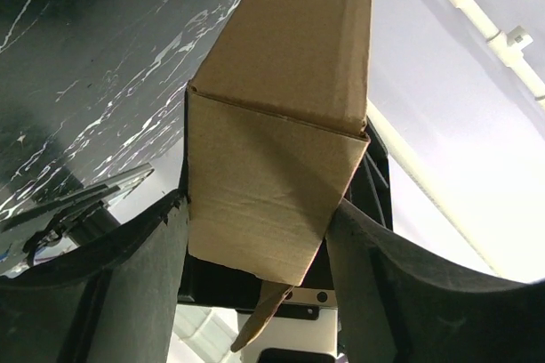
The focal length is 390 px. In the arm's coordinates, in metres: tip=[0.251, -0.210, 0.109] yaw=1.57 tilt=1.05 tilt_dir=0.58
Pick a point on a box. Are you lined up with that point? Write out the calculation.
Box: pixel (274, 177)
Going straight down, the gripper lands at: (255, 198)
Error right in the picture ≈ 0.014 m
Error up in the picture ≈ 0.029 m
Picture right, in the arm's axes = (cos(yaw), sin(yaw)) = (cos(1.57), sin(1.57)) = (0.001, 1.000)
Picture up, in the arm's axes = (-sin(yaw), cos(yaw)) = (-1.000, 0.001)
Move = error right × picture right + error up × picture up = 0.014 × (0.001, 1.000) + 0.029 × (-1.000, 0.001) = (-0.029, 0.014) m
Goal = tip + move = (0.251, -0.210) + (-0.029, 0.014) = (0.222, -0.196) m
Length of the move = √((-0.029)² + 0.014²) = 0.032 m
Lined up (within 0.02 m)? 0.032 ≥ 0.02, so no
